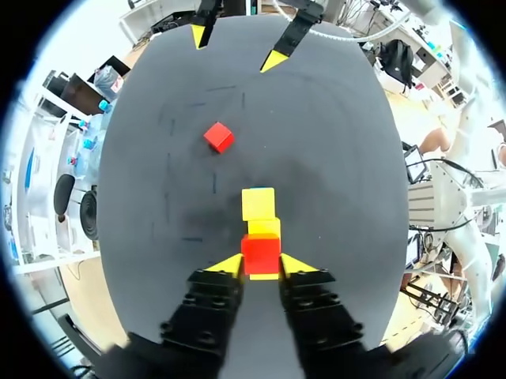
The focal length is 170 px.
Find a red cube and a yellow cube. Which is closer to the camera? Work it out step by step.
Red cube: at (218, 136), depth ≈ 22.3 cm
Yellow cube: at (258, 207), depth ≈ 15.5 cm
Compare the depths: 15.5 < 22.3
Answer: yellow cube
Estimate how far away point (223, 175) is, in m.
0.247
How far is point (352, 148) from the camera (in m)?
0.256
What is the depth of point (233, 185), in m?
0.246
